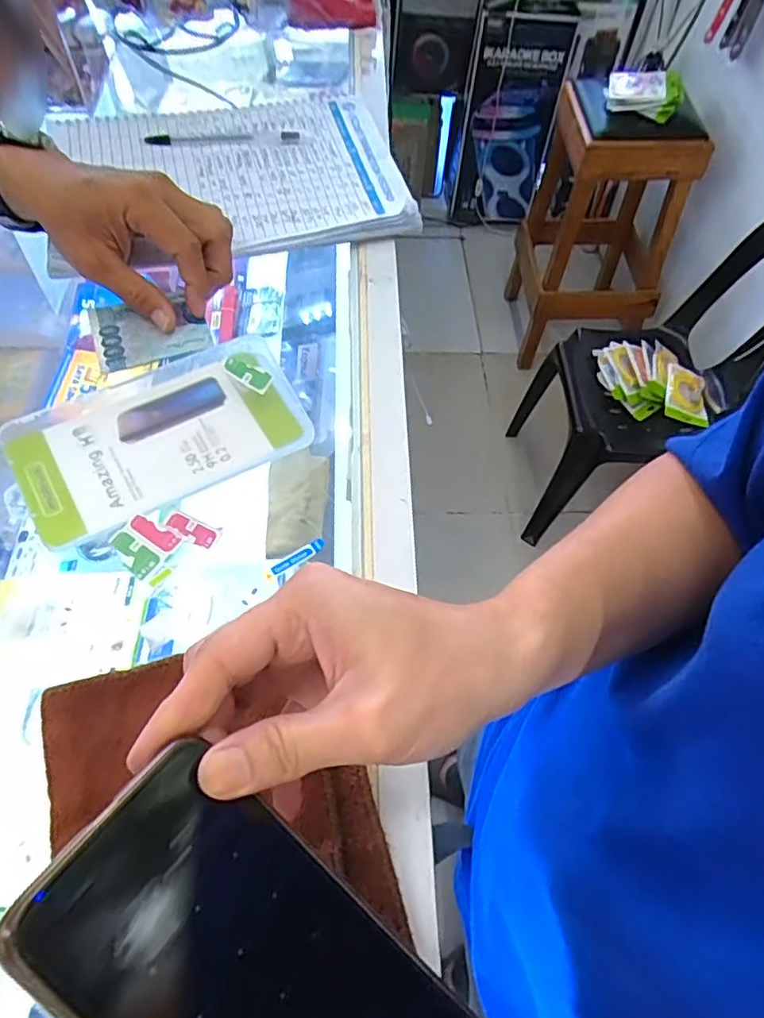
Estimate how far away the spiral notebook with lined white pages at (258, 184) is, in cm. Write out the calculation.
Endpoints: (48, 125), (420, 228)
Physical span ≈ 34.2 cm
Span in pixels = √((420 - 48)² + (228 - 125)²) = 386 px
Focal length ≈ 610 px
Depth = focal length · physical span / span in pixels = 610 · 34.2 / 386 = 54.0 cm
